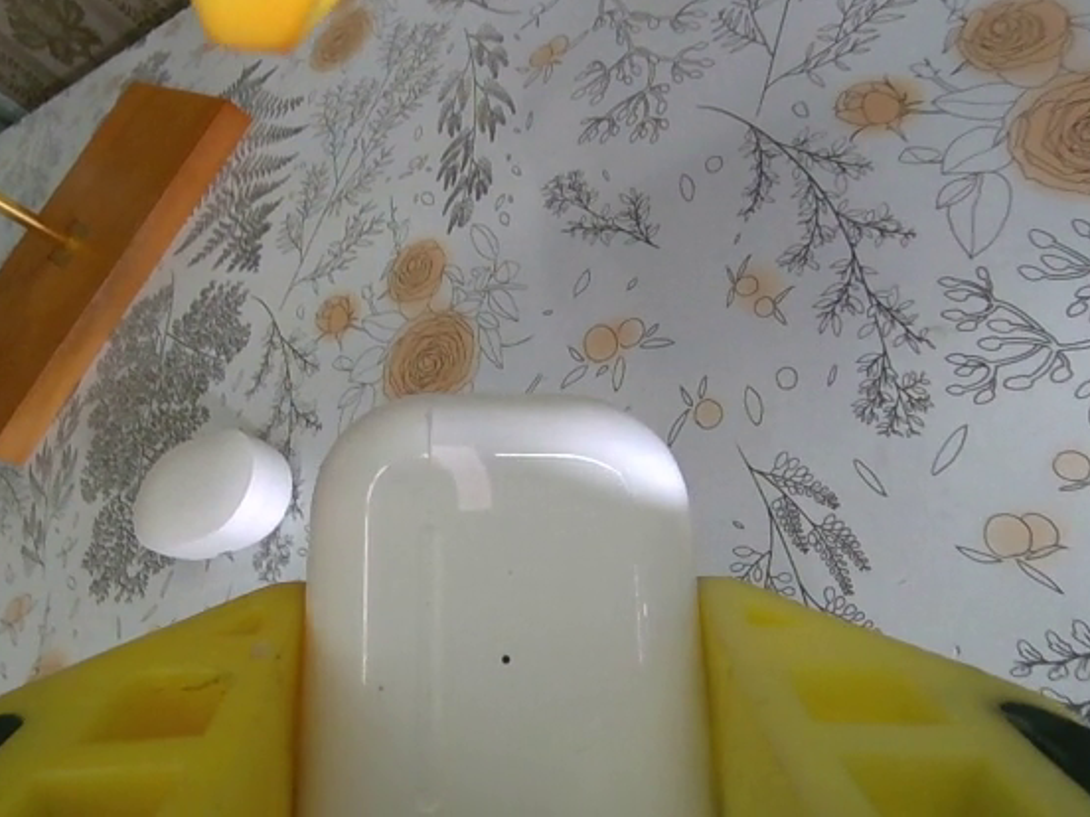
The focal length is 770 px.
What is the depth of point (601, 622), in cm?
7.6
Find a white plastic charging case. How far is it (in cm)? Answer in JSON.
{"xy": [502, 658], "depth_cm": 7.5}
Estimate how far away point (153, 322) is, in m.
0.374
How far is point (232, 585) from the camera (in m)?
0.273
